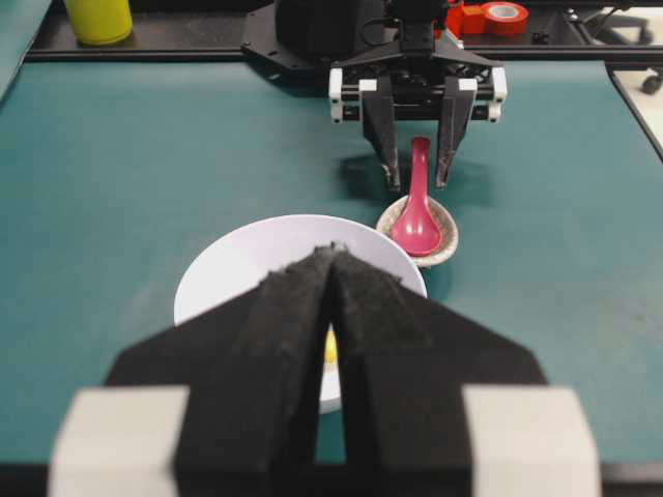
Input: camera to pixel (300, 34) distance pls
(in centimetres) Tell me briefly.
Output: The estimated depth of pixel (300, 34) from the camera is 65.3 centimetres.
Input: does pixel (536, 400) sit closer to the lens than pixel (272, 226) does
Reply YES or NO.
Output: YES
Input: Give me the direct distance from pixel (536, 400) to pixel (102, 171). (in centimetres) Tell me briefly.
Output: From pixel (536, 400) to pixel (102, 171) it is 53.2 centimetres.
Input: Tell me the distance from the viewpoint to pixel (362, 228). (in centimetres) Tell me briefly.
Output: Looking through the camera, pixel (362, 228) is about 42.8 centimetres away.
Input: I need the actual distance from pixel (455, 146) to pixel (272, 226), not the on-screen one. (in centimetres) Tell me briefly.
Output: The real-world distance between pixel (455, 146) and pixel (272, 226) is approximately 14.4 centimetres.
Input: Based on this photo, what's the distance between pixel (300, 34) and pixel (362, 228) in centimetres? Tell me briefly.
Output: The Euclidean distance from pixel (300, 34) to pixel (362, 228) measures 30.3 centimetres.
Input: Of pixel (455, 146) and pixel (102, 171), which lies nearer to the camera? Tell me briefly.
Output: Between pixel (102, 171) and pixel (455, 146), the nearer to the camera turns out to be pixel (455, 146).
